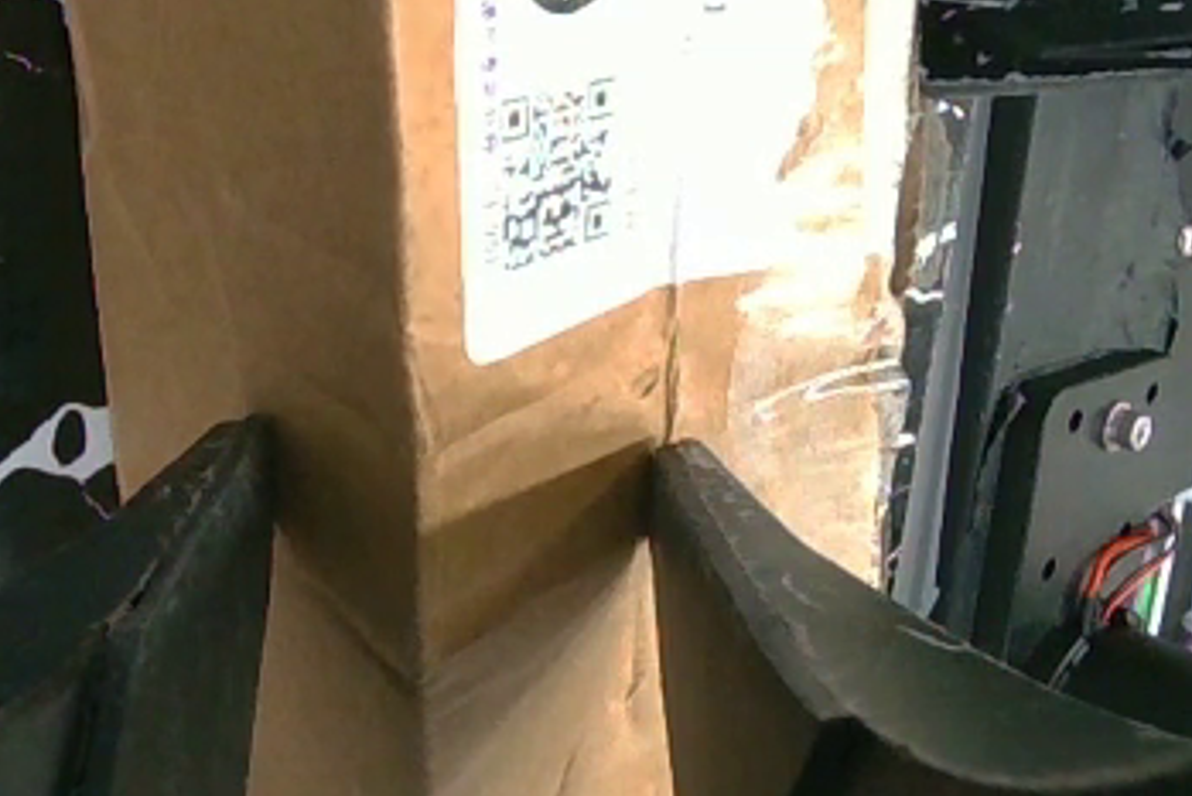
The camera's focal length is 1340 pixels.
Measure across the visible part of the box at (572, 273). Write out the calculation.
True size: about 9.4 cm
Opposite edges: (97, 273), (889, 273)
Size in pixels = 889 - 97 = 792 px
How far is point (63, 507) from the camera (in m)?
0.17
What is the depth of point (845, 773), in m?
0.07
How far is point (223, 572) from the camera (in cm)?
11.4
